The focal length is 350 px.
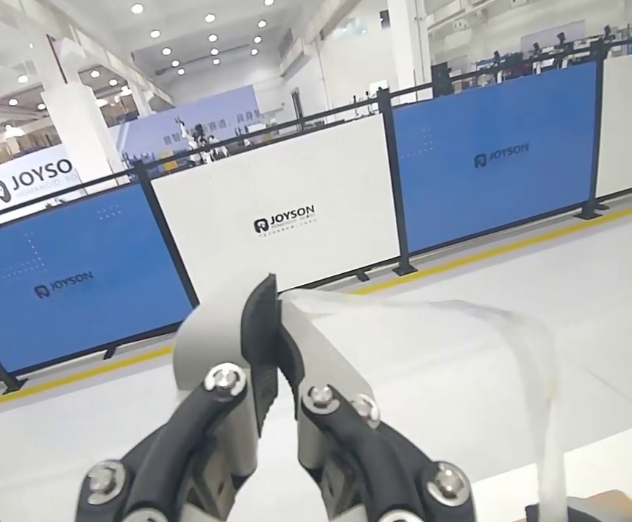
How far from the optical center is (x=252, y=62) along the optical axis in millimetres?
5768

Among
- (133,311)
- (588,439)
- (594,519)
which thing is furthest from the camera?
(133,311)

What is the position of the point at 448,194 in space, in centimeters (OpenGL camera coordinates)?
(88.7, 43.9, -256.0)

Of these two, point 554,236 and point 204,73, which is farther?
point 204,73

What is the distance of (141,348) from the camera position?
2350 millimetres

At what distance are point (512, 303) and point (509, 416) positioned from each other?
84.5 cm

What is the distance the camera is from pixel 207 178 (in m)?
2.133

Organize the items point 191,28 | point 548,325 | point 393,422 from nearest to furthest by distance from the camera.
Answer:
point 393,422 → point 548,325 → point 191,28

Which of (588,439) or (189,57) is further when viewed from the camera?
(189,57)

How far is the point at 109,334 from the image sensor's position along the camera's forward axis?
2249 millimetres

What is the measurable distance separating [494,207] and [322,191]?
4.131ft

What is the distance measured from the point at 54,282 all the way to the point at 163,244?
29.81 inches

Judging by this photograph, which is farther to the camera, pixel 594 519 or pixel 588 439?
pixel 588 439

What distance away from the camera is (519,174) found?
2.640m

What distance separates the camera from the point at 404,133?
2365 mm

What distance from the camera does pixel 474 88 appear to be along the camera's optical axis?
2.388m

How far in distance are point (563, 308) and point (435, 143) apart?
1238 mm

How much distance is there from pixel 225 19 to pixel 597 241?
5513mm

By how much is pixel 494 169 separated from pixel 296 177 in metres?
1.358

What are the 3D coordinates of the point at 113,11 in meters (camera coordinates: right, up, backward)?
(-2.552, 3.175, -4.394)

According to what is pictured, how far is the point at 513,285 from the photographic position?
7.112 feet

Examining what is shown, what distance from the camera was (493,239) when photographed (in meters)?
2.801

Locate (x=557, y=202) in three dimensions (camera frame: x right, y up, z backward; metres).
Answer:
(1.753, 0.417, -2.782)
